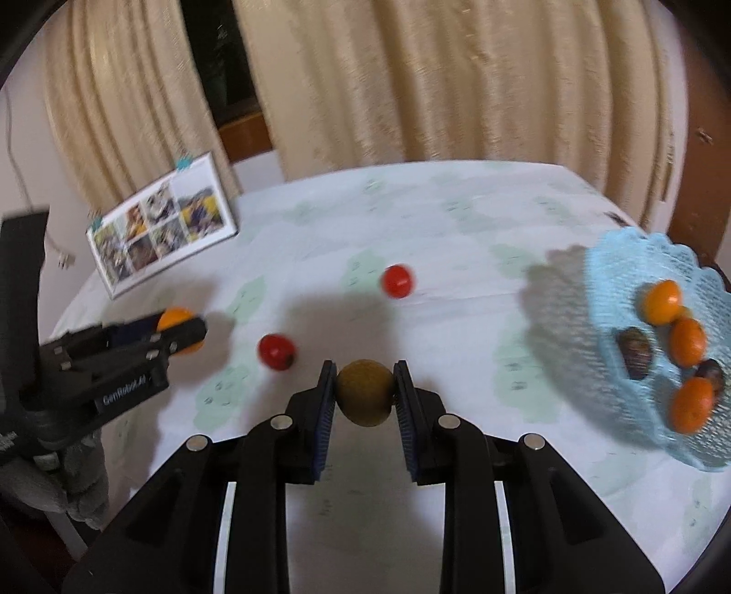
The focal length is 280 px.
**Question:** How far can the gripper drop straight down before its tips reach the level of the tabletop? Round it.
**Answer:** I'd estimate 5 cm.

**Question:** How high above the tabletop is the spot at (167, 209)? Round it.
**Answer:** It's 8 cm up.

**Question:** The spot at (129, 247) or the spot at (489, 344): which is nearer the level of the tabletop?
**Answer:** The spot at (489, 344) is lower.

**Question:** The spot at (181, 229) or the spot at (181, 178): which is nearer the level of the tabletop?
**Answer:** It's the spot at (181, 229).

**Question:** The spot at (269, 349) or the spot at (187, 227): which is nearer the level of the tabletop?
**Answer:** The spot at (269, 349) is lower.

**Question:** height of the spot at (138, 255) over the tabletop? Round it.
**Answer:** It's 4 cm up.

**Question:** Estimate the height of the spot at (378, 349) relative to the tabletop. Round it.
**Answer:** Its height is 0 cm.

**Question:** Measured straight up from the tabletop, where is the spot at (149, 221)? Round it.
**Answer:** Its height is 8 cm.

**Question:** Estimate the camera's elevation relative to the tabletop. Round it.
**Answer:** It's 16 cm up.

